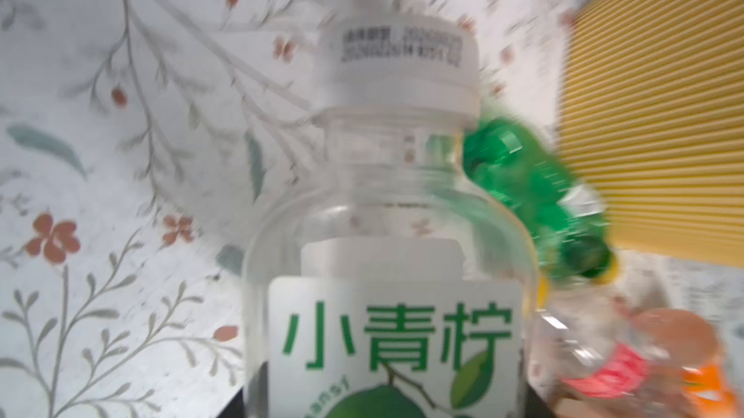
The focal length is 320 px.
Do you know how far the fingertips are from the green bottle, in centimeters?
Answer: 15.4 centimeters
